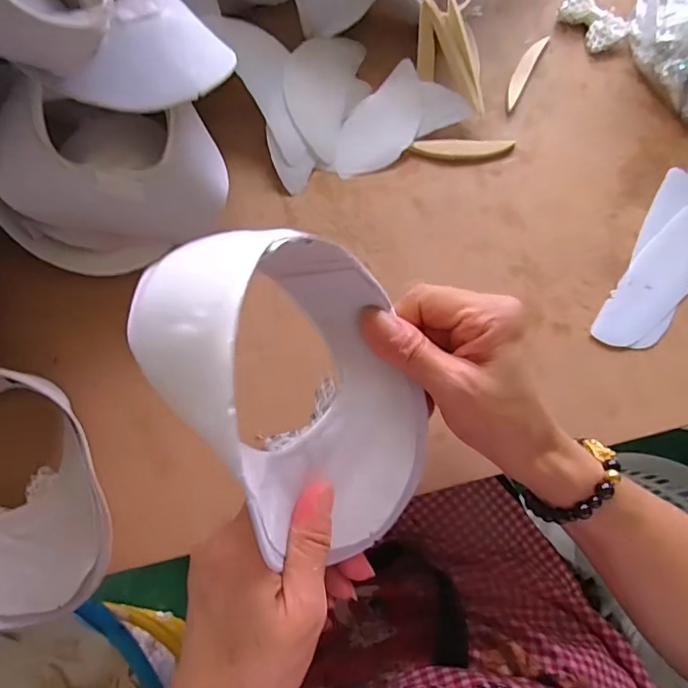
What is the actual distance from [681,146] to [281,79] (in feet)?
1.000

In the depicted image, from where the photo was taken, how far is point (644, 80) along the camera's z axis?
1.357 ft

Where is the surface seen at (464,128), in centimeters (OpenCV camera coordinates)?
(9.3, -16.3, 40.1)

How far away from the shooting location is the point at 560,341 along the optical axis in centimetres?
34.8

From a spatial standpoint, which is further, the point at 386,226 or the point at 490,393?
the point at 386,226

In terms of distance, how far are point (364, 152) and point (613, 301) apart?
21.1 centimetres

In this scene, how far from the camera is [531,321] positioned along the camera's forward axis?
35.6 centimetres

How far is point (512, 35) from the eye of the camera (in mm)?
429

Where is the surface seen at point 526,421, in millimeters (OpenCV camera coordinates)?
(86, 37, 239)

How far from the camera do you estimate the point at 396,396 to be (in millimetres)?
258

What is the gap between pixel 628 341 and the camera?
1.143ft

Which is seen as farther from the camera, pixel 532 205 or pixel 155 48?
pixel 532 205

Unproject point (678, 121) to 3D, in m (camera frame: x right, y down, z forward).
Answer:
(0.257, -0.169, 0.401)

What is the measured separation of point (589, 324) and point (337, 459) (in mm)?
212

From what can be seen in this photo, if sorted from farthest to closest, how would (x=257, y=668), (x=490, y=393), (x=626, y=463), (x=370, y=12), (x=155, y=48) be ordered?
(x=626, y=463), (x=370, y=12), (x=155, y=48), (x=490, y=393), (x=257, y=668)

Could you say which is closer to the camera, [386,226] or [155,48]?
[155,48]

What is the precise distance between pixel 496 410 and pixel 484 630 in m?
0.238

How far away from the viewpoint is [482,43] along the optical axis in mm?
429

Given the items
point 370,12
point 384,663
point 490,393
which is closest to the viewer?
point 490,393

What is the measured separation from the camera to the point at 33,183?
31.2 cm

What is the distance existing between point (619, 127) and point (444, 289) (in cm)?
26.0

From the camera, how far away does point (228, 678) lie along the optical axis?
0.192 meters

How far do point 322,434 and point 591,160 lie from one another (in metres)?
0.306
